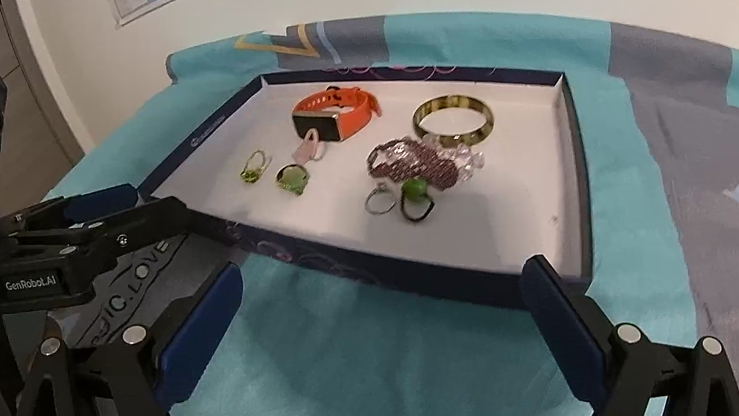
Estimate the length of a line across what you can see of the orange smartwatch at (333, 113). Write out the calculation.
Real span ≈ 7.0 cm
Opposite edges: (296, 130), (375, 96)
Span in pixels = √((375 - 296)² + (130 - 96)²) = 86 px
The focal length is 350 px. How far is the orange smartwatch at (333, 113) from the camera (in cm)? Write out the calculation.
Depth = focal length · real span / span in pixels = 350 · 7.0 / 86 = 28.5 cm
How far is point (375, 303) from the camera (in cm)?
15.9
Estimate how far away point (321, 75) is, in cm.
32.2
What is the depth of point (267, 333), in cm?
15.5
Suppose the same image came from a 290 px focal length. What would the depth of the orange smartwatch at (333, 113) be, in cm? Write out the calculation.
Depth = focal length · real span / span in pixels = 290 · 7.0 / 86 = 23.6 cm
